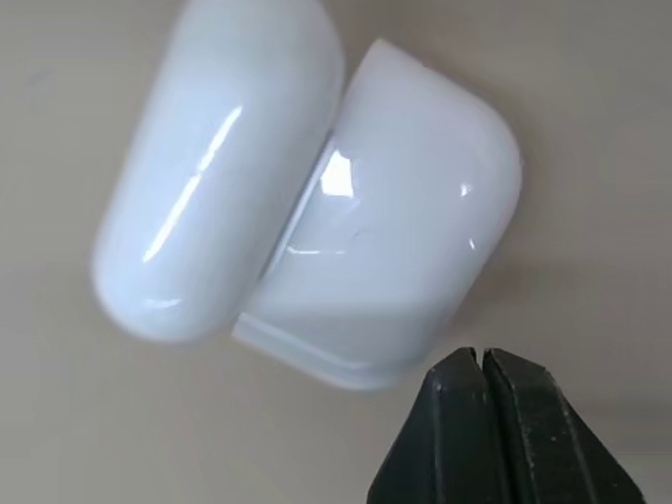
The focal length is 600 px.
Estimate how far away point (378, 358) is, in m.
0.092
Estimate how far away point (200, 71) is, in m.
0.070
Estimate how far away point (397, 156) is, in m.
0.083
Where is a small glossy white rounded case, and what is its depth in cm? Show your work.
Location: (315, 222)
Edges: (139, 127), (487, 258)
Size in the image = sqrt((487 - 139)^2 + (258 - 127)^2) = 372 px
True size: about 5.0 cm
Depth = focal length * true size / size in the image = 600 * 5.0 / 372 = 8.1 cm
